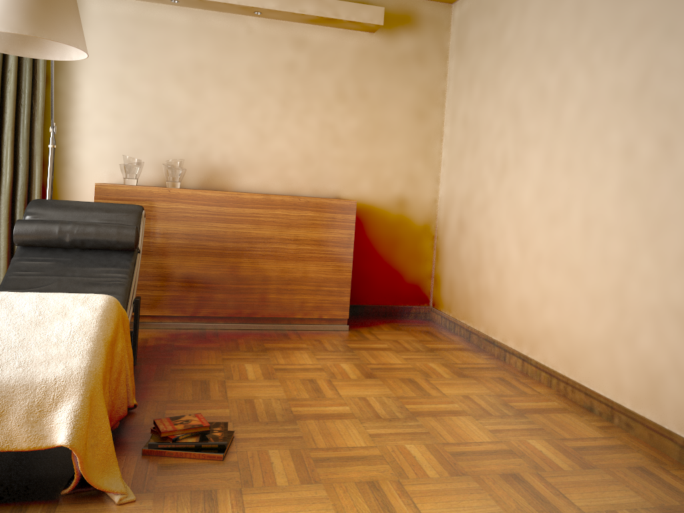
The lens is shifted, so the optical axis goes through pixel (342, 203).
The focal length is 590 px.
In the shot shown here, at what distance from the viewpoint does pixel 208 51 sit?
165 inches

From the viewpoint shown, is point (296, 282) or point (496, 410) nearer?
point (496, 410)

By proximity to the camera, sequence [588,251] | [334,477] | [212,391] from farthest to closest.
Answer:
[588,251]
[212,391]
[334,477]

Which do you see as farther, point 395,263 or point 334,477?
point 395,263

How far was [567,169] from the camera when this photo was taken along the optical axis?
10.1ft

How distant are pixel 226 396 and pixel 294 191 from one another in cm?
199

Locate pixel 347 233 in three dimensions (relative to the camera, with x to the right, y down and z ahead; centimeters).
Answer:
(4, 20, 402)

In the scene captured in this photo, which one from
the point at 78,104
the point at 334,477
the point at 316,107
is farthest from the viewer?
the point at 316,107

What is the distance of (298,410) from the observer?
8.28ft

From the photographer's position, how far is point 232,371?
9.79 feet

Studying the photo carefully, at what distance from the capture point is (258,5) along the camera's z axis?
403cm

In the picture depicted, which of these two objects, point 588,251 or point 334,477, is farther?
point 588,251

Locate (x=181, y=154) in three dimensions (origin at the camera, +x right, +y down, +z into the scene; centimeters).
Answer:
(-113, -34, 416)

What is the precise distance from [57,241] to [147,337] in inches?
36.2

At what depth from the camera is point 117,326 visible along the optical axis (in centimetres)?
207

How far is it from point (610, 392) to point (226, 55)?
319 centimetres

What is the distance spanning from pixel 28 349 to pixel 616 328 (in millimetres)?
2347

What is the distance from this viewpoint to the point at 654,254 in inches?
96.8

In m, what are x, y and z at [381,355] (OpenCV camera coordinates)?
(0.23, 0.90, 3.49)

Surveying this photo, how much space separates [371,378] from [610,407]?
1.13 meters

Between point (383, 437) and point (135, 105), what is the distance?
2.87 metres

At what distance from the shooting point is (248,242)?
3860mm

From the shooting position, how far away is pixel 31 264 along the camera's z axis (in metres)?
2.82
